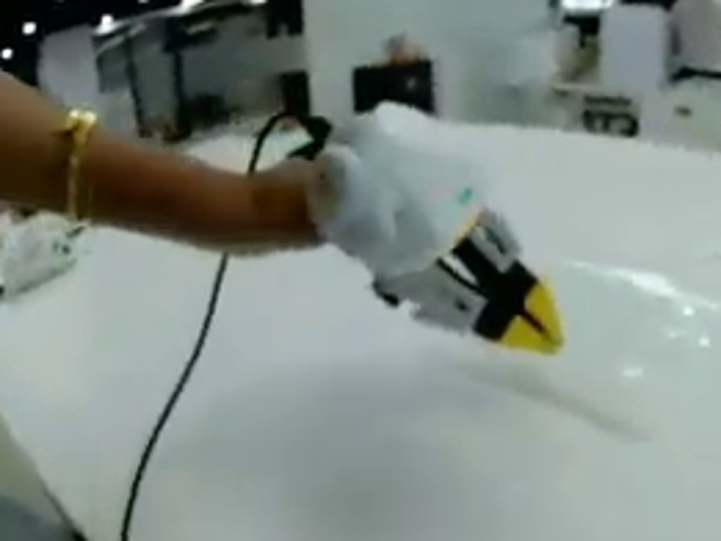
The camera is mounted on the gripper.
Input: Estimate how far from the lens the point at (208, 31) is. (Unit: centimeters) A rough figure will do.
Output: 446 cm or so.
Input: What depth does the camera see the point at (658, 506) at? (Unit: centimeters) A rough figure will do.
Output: It's about 25 cm away.
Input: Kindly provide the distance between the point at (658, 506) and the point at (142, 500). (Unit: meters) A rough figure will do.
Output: It's about 0.30 m.
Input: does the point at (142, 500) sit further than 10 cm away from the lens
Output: Yep.
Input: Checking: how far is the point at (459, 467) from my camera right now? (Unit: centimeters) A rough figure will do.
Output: Approximately 30 cm.
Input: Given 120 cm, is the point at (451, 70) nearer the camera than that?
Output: Nope.
